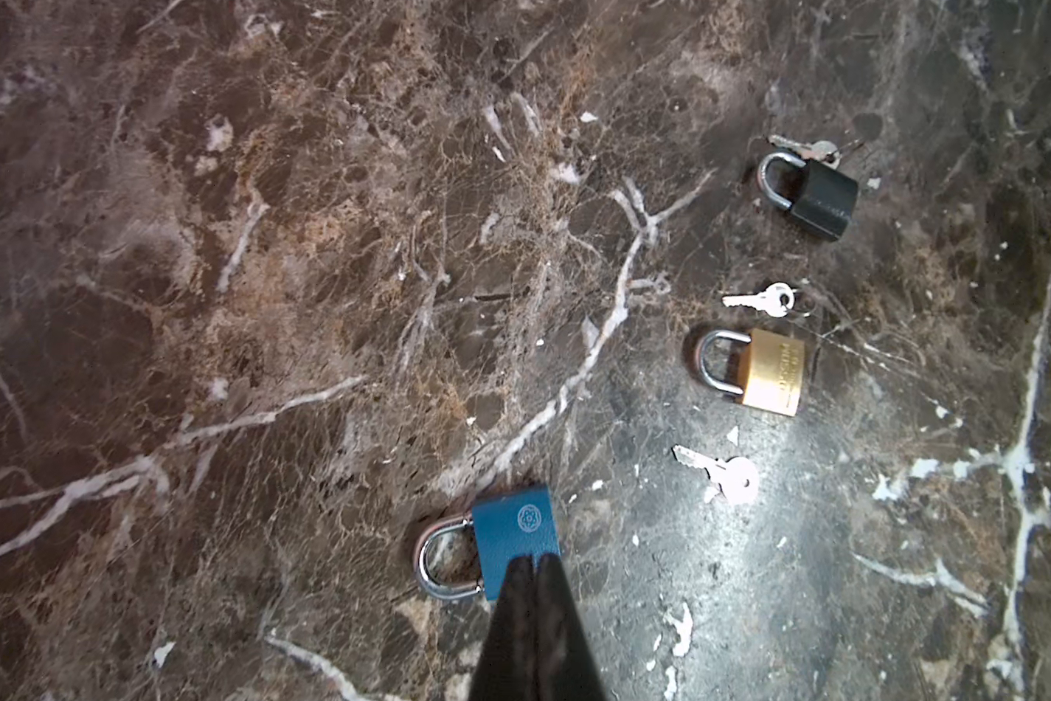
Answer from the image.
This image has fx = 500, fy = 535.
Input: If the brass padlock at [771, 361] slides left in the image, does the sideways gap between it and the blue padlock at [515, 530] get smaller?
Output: yes
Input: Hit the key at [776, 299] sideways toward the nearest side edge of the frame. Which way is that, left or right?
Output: right
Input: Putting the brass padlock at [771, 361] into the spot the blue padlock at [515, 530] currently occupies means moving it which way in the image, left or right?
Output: left
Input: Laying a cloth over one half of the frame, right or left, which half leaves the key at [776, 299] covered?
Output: right
